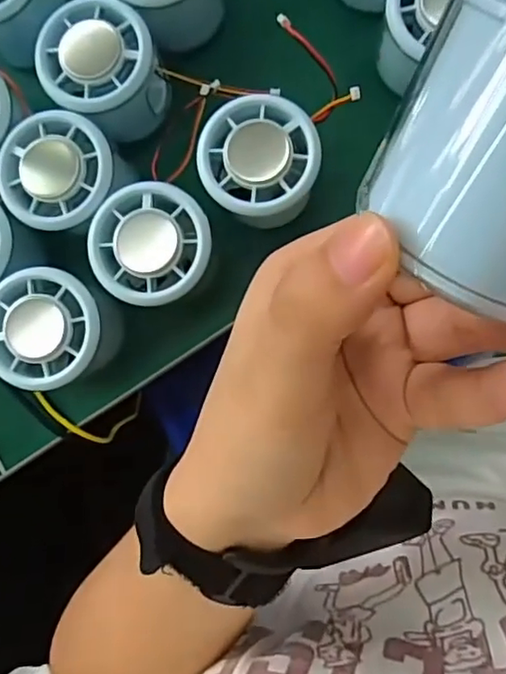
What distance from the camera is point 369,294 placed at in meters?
0.126

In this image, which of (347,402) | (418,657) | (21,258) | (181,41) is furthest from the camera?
(181,41)

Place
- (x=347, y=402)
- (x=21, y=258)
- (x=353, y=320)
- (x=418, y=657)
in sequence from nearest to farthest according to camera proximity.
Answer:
(x=353, y=320)
(x=347, y=402)
(x=418, y=657)
(x=21, y=258)

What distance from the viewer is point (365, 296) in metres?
0.126

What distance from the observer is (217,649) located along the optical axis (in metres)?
0.278

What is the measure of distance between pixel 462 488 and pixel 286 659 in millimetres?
168

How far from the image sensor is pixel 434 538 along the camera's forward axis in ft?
1.018

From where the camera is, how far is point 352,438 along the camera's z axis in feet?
0.621

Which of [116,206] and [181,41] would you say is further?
[181,41]

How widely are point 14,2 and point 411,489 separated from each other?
29.2 cm

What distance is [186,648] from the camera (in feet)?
0.904

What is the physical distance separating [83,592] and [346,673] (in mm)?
136

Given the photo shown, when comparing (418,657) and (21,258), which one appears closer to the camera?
(418,657)

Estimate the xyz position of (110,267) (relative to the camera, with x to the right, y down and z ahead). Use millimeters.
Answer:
(-67, -33, 274)

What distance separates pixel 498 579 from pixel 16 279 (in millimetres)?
256

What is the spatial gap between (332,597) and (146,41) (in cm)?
29.3

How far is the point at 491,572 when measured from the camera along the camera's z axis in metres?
0.277

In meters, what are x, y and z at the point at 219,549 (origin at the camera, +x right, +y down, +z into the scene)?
(-0.012, 0.072, 0.206)

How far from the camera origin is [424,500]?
23.5 centimetres

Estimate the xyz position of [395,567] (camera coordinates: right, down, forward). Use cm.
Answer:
(7.3, 11.8, 31.5)

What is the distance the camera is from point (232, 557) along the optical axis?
0.679 ft

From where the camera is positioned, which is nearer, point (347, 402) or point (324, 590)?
point (347, 402)

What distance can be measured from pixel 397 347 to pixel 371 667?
143 mm
